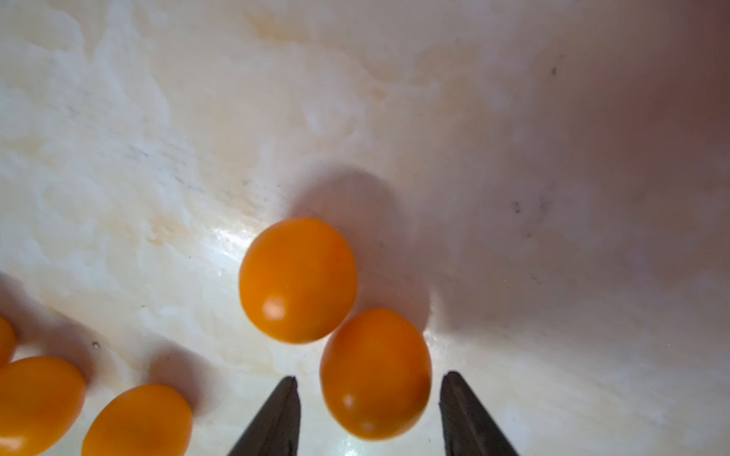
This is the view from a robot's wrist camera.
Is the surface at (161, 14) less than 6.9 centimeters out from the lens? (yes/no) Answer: no
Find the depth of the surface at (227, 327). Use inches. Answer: 4.9 inches
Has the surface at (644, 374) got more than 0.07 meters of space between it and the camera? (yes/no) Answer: yes
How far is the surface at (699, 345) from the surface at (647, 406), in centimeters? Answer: 2.5 centimeters
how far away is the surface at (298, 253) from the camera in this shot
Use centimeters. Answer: 8.3 centimeters
